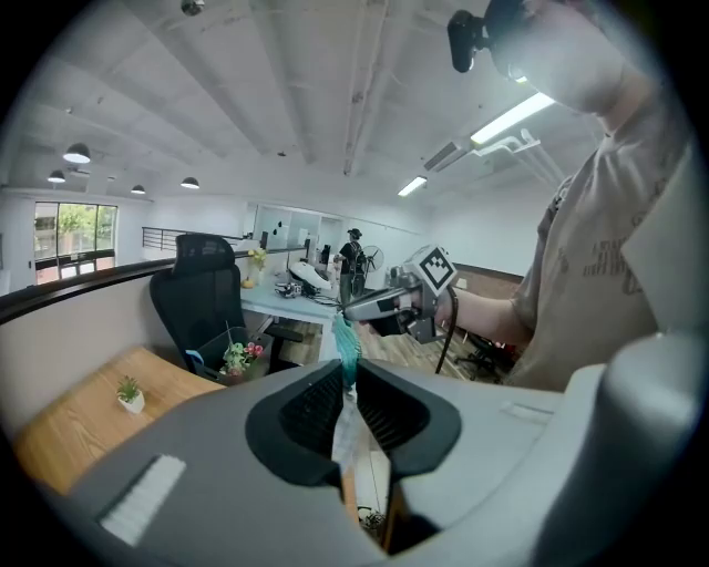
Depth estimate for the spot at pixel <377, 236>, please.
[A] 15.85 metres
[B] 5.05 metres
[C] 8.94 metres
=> [B] 5.05 metres
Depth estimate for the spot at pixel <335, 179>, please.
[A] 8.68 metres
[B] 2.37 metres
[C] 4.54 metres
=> [C] 4.54 metres
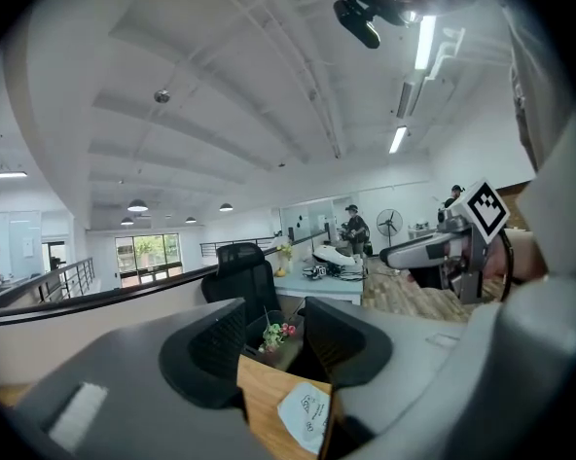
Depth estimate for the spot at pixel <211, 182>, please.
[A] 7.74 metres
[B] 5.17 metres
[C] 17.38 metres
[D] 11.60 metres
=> [B] 5.17 metres
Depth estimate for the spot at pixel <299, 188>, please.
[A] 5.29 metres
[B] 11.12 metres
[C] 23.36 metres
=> [A] 5.29 metres
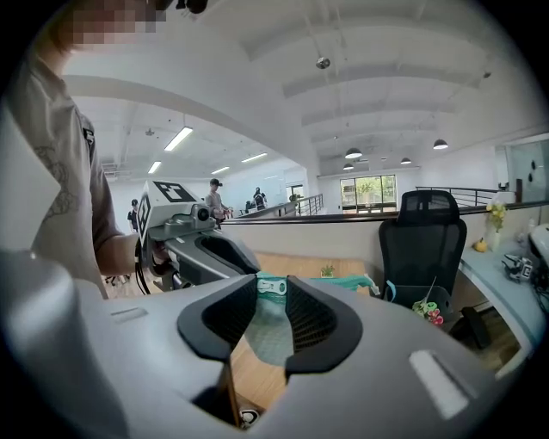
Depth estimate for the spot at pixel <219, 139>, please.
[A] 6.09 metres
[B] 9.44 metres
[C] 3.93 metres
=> [C] 3.93 metres
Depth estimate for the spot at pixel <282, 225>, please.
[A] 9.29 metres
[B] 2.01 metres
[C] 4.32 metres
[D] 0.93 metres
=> [D] 0.93 metres
